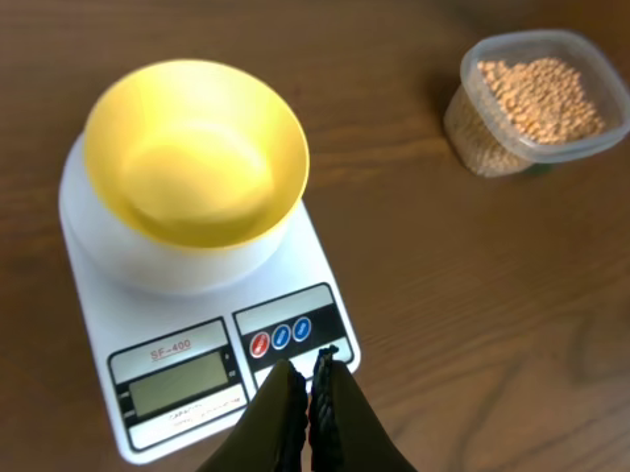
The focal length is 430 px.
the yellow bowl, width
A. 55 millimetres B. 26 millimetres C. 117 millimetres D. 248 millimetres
C. 117 millimetres
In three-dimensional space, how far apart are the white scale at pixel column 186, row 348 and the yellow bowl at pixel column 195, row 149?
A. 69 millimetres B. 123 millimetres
B. 123 millimetres
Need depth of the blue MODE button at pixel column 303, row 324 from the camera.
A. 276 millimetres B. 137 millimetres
A. 276 millimetres
